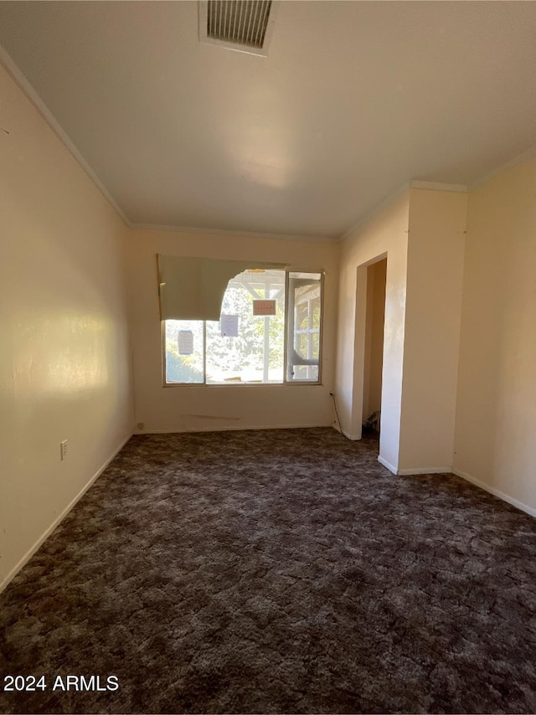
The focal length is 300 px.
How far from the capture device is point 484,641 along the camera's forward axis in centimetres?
123

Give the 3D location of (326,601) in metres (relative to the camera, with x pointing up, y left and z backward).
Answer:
(-1.16, -0.28, -1.41)

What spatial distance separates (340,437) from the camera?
392cm

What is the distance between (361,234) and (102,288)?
116 inches

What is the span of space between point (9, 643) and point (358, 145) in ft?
10.9

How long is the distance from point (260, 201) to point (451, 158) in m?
1.69

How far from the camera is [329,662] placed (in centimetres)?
113

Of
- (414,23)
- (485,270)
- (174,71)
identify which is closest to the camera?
(414,23)

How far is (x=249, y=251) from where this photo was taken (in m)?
4.06

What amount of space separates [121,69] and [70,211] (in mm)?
1029

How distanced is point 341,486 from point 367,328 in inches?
93.2

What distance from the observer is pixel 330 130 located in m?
1.98

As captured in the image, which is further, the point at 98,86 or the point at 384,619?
the point at 98,86

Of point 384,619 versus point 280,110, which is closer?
point 384,619

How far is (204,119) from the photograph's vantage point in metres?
1.91

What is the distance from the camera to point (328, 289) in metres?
4.29

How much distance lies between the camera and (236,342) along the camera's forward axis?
4176mm

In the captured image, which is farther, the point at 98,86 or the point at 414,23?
the point at 98,86

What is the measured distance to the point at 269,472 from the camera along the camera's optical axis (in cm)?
285

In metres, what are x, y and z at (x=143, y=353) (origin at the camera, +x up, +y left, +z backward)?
(0.05, 1.65, -3.92)

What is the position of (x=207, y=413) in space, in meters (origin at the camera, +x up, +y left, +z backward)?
(-0.77, 0.84, -4.09)

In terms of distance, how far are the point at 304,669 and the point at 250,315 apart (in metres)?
3.56

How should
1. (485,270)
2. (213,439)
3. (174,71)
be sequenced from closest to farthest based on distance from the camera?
(174,71)
(485,270)
(213,439)
